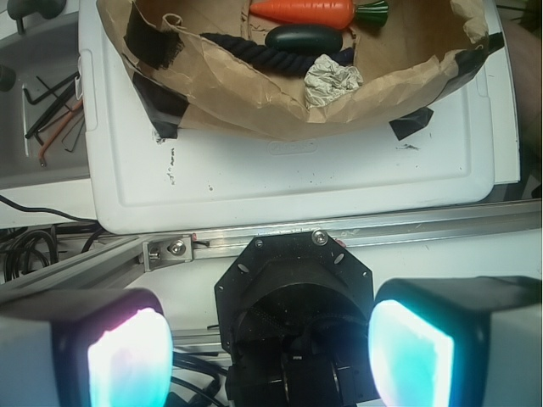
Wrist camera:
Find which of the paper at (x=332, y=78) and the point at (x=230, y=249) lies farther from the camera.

The point at (x=230, y=249).

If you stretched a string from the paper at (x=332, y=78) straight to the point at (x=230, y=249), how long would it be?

Approx. 18.4 cm.

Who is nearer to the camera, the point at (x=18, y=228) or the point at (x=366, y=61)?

The point at (x=366, y=61).

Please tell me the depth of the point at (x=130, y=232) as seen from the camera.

Approx. 28.3 cm.

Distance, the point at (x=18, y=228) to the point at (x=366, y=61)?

Approx. 43.0 cm.

